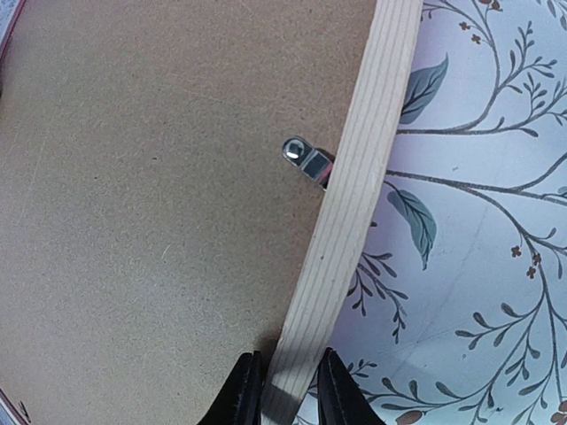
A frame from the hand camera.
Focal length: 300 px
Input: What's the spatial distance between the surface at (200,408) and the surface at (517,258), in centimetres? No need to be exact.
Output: Approximately 13 centimetres.
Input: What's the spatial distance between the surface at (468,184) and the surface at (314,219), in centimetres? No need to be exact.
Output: Approximately 5 centimetres.
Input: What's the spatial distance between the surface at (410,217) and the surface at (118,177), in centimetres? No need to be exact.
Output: Approximately 11 centimetres.
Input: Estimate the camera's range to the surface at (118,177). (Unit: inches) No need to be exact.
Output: Approximately 4 inches.
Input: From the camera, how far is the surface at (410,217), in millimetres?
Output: Approximately 94 millimetres.
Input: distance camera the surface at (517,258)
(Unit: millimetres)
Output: Approximately 82 millimetres.
